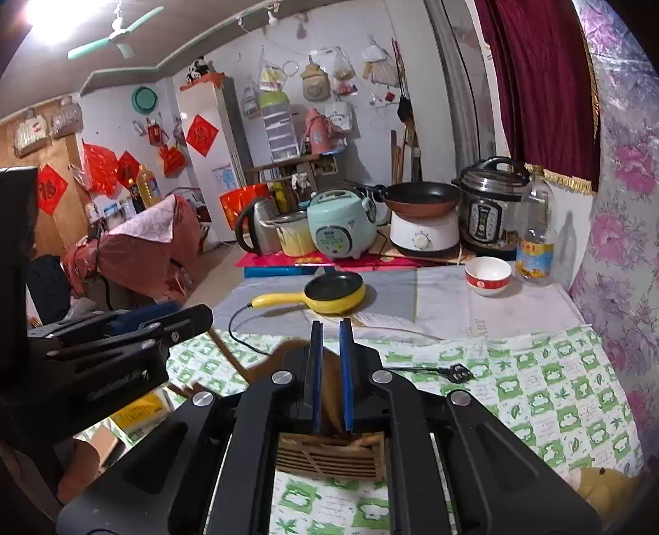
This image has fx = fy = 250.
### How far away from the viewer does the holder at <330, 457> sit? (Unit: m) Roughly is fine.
0.19 meters

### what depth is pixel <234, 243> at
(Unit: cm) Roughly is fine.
258 centimeters

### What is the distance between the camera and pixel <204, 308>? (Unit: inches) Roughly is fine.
6 inches

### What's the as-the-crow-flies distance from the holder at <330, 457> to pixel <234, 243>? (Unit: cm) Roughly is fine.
262 centimeters

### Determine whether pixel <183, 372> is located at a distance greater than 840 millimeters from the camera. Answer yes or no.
no

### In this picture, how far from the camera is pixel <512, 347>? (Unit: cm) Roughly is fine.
34 centimeters

